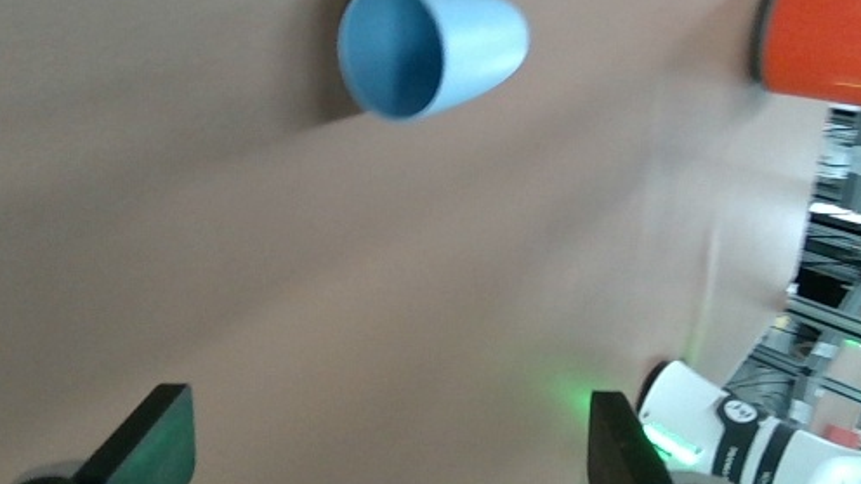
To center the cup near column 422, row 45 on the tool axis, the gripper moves 0.3cm right and 11.6cm up.
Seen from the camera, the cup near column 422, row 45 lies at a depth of 39.2cm.
